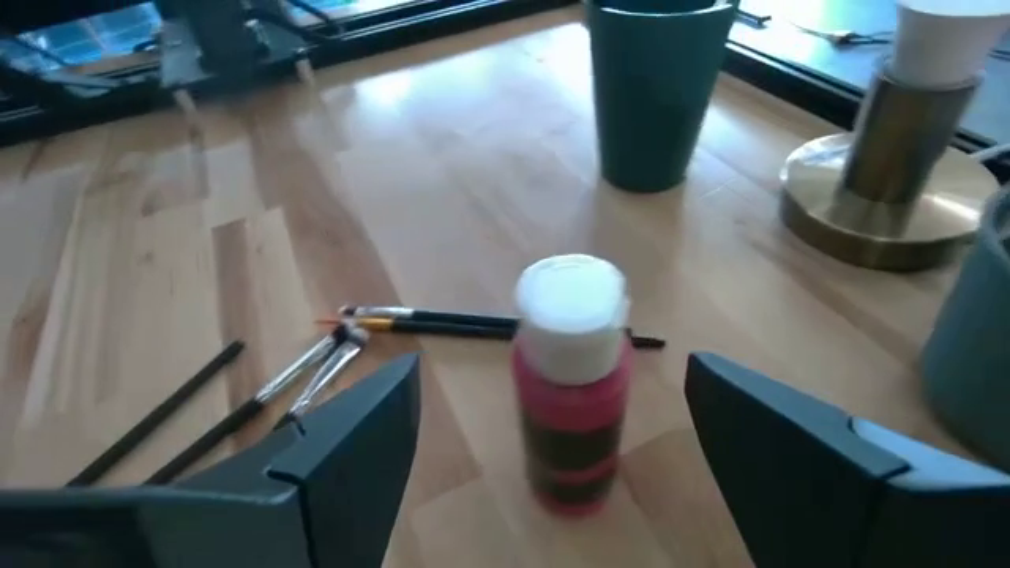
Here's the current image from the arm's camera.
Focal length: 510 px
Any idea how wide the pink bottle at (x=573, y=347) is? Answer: 2.9 centimeters
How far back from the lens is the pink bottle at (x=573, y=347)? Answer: 11.8 centimeters
